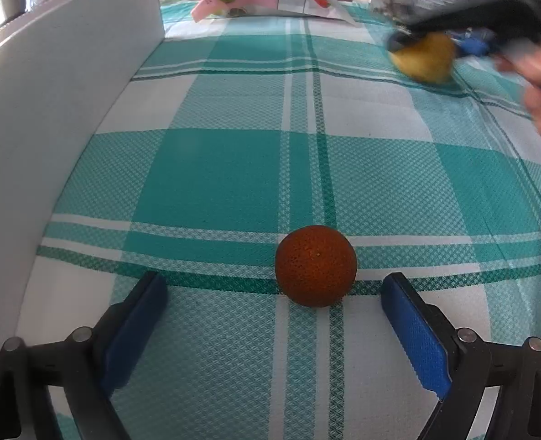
So how far away from us is pixel 259,37 in this picture?
a) 14.2 in
b) 10.1 in

b

Say the depth of pixel 73,138.
a) 5.9 in
b) 8.4 in

a

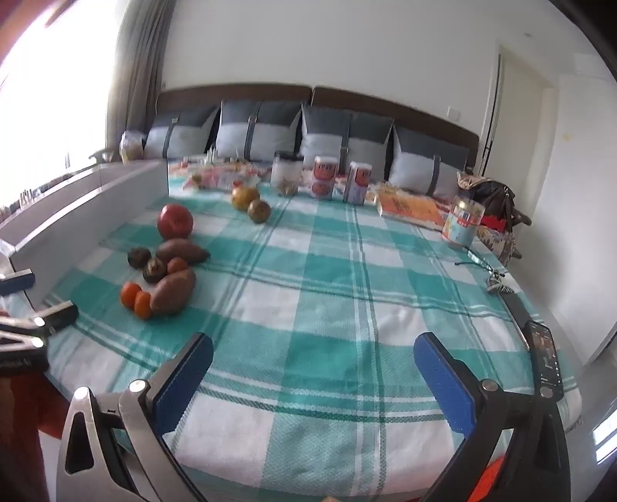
So how far away from us is pixel 366,441 in this picture?
a) 3.8 in
b) 6.4 in

b

Say the depth of pixel 450,111.
a) 107.0 in
b) 50.3 in

b

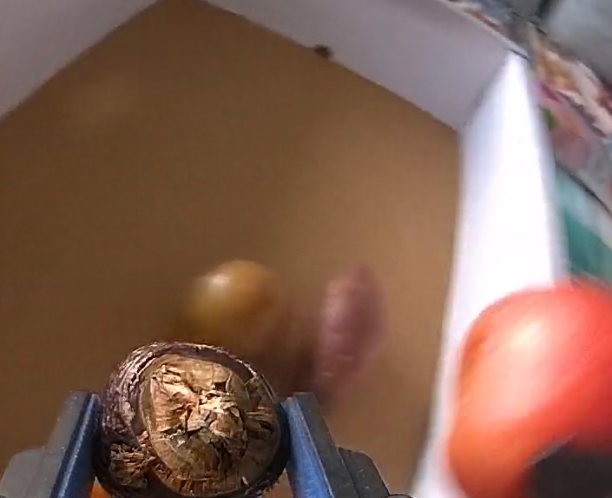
So how far away from us is pixel 246,310 in this picture?
a) 8.5 in
b) 4.5 in
c) 15.8 in
d) 2.4 in

a

Say the depth of pixel 284,320.
a) 9.2 in
b) 38.9 in
c) 18.9 in
d) 80.0 in

a

